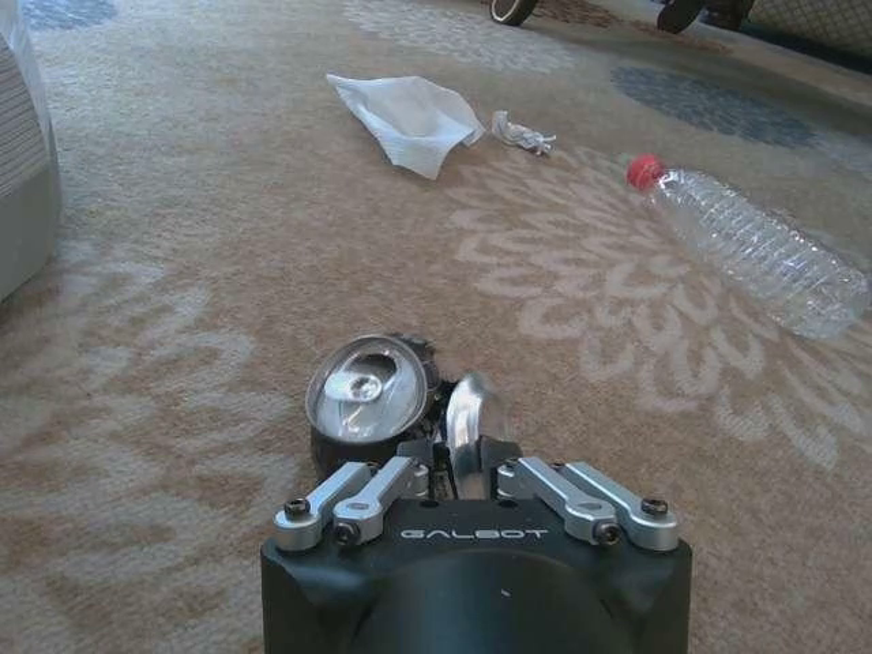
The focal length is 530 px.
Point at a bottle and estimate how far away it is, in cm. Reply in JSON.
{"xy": [752, 244], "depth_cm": 42.5}
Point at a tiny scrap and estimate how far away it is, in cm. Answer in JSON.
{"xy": [525, 132], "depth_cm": 59.8}
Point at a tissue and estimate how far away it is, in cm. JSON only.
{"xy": [406, 121], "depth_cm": 53.4}
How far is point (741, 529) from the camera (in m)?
0.26
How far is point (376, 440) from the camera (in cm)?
20.2
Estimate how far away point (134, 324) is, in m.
0.29
